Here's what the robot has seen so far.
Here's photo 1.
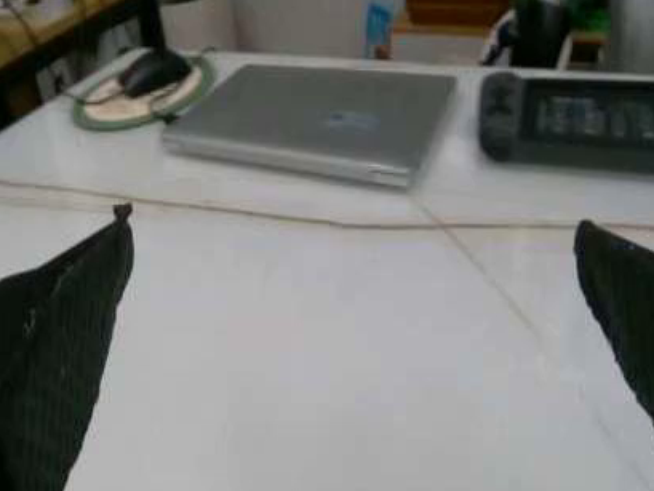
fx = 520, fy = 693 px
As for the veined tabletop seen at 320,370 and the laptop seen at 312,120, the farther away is the laptop.
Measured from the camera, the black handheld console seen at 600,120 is 49 centimetres away.
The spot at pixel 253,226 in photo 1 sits 49 centimetres from the camera.
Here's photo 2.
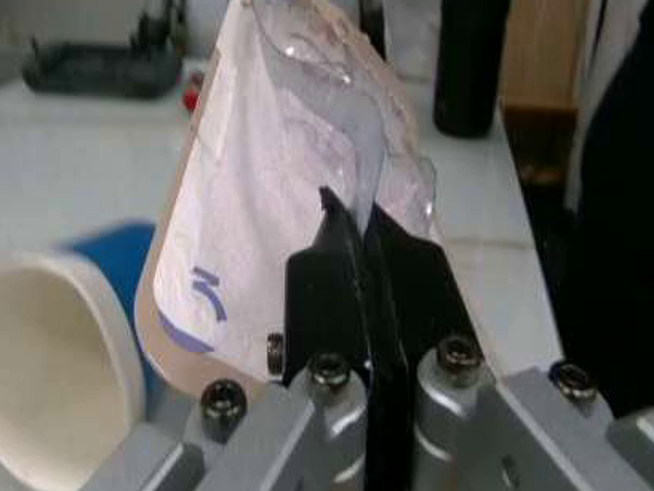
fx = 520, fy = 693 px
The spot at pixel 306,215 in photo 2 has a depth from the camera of 16 centimetres.
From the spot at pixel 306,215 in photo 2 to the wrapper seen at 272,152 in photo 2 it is 2 centimetres.
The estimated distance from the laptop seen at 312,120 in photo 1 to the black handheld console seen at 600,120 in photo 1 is 29 centimetres.
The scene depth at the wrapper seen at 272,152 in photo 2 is 16 centimetres.
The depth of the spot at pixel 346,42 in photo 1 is 252 centimetres.
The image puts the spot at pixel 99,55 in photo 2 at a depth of 70 centimetres.
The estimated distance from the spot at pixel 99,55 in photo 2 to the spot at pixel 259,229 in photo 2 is 65 centimetres.
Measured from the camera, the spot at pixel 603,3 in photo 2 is 182 centimetres away.
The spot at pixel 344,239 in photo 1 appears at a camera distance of 46 centimetres.
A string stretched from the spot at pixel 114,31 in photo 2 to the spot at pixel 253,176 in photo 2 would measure 274 centimetres.
